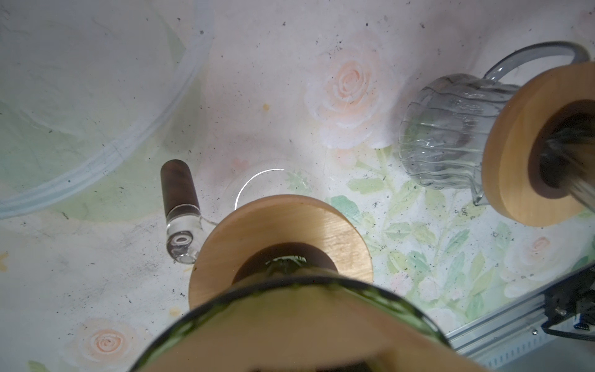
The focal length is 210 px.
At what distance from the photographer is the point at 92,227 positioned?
0.209 metres

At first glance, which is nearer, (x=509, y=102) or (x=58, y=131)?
(x=509, y=102)

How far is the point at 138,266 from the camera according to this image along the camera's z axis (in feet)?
0.740

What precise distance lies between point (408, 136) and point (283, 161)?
127 millimetres

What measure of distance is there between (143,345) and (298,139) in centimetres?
29.3

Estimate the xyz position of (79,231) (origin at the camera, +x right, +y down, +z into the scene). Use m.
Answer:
(-0.209, 0.049, 0.208)

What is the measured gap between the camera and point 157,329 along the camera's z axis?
0.248 m

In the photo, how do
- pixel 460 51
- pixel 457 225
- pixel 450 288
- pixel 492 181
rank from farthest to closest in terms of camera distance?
pixel 450 288 → pixel 457 225 → pixel 460 51 → pixel 492 181

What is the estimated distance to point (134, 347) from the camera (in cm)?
25.0

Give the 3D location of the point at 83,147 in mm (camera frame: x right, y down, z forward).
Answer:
(-188, -27, 190)

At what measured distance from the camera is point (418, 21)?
8.09 inches

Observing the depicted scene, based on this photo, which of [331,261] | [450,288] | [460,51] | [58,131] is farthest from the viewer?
[450,288]

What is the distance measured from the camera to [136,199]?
0.208m

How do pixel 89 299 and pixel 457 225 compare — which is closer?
pixel 89 299

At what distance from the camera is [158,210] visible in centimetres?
21.4

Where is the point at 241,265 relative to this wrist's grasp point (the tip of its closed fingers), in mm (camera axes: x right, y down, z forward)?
(-23, -10, 11)

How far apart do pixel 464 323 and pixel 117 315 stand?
48.2cm

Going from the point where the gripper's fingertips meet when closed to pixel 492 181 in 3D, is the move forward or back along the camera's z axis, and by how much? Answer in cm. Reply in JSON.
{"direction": "forward", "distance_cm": 4.3}

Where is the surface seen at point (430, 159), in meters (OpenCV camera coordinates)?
(0.131, -0.017, 0.195)

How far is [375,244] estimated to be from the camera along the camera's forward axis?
0.264 meters

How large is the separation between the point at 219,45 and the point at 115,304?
0.279 metres

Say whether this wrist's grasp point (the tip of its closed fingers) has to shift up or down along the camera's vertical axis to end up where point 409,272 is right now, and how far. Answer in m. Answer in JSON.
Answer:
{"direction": "down", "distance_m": 0.068}

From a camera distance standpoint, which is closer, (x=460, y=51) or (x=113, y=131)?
(x=113, y=131)

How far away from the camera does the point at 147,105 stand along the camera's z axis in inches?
7.46

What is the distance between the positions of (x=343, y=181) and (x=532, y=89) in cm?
14.9

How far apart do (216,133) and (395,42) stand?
196mm

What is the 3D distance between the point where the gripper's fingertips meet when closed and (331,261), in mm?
30
